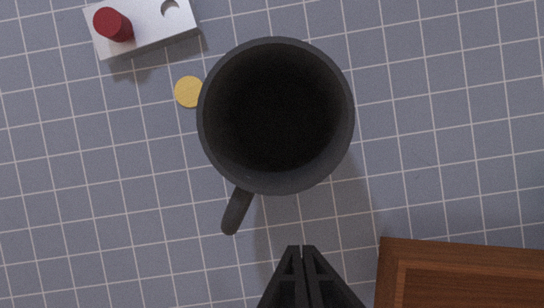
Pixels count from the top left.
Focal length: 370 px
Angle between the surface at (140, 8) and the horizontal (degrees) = 0 deg
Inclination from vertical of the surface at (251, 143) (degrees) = 90 deg
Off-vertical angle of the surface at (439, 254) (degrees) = 0 deg
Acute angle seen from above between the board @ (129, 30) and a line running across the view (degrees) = 18 deg
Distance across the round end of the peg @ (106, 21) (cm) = 1.9 cm
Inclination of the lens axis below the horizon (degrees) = 85 deg
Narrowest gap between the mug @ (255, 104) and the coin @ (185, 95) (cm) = 2.2 cm
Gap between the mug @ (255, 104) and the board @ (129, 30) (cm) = 4.8 cm
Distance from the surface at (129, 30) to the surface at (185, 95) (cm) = 5.6 cm
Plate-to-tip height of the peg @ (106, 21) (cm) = 1.7 cm
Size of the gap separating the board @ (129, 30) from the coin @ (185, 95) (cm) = 2.5 cm
